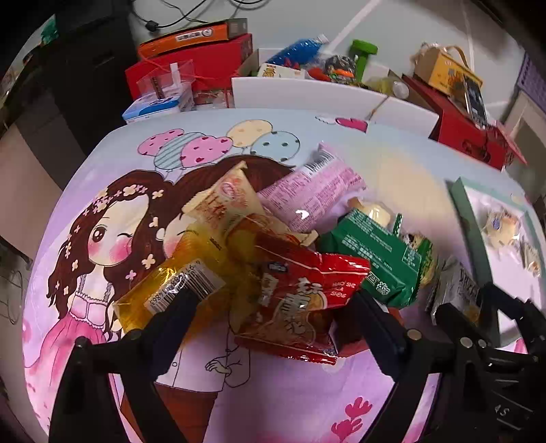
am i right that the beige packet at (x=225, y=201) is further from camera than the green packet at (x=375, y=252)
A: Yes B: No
A

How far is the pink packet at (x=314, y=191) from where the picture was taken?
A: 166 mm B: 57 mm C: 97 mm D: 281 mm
A

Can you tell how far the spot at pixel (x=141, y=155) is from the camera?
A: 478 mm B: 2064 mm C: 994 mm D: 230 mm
D

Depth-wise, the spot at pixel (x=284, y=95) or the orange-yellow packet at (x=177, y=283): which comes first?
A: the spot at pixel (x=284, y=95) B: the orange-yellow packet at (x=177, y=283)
B

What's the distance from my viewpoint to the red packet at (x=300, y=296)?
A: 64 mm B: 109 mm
B

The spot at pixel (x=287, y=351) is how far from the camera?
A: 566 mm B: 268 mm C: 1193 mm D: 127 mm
D

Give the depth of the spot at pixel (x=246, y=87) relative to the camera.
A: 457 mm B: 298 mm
B

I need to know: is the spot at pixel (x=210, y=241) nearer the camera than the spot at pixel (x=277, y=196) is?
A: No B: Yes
B

